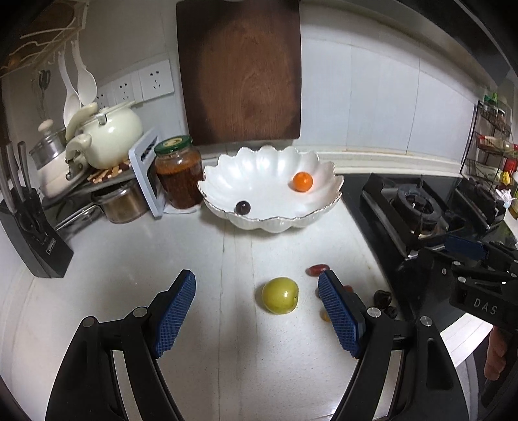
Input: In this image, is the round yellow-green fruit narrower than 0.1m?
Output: Yes.
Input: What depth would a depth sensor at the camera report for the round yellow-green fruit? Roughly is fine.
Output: 0.22m.
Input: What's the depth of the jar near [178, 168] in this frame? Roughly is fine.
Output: 0.35m.
